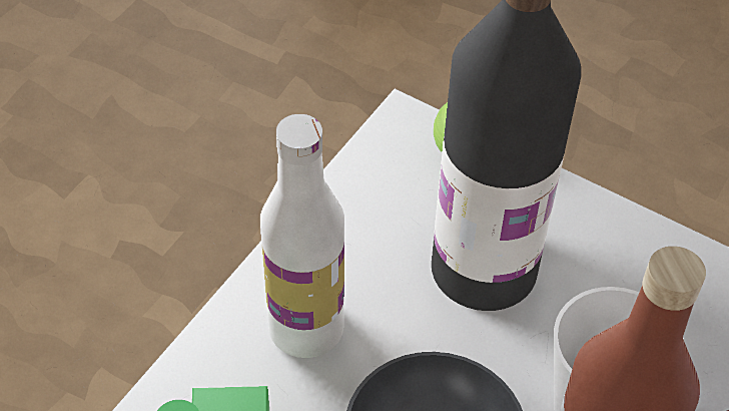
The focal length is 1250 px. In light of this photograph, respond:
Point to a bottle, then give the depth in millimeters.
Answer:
[504,146], 848 millimeters

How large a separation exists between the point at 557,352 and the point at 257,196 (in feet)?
3.970

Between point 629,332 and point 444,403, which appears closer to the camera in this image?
point 629,332

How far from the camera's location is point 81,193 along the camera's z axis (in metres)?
2.027

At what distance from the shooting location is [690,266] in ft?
2.171

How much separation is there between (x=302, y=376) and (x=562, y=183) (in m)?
0.294

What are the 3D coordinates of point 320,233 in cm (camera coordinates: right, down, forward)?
(-3.0, 1.9, 86.1)

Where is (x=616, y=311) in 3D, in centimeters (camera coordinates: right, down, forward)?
(18.4, 7.7, 91.3)

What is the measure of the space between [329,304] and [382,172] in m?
0.198

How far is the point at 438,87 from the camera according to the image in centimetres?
218.9

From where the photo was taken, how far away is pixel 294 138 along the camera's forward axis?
2.646 feet

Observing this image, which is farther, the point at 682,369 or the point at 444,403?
the point at 444,403

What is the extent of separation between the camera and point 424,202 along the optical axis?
1071 mm

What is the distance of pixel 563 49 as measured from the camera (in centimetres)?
82.0

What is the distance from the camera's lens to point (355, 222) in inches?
41.62

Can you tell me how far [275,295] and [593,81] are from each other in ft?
4.584

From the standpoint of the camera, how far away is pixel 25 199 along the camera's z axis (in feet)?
6.618
